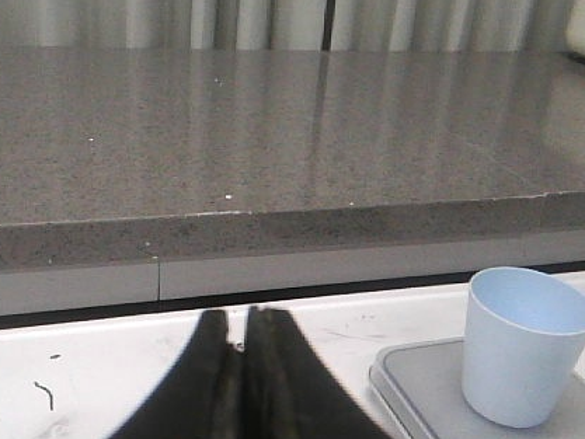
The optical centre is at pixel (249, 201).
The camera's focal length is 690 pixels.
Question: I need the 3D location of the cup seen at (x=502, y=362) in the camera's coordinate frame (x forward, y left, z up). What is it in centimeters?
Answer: (42.4, -15.5, -9.9)

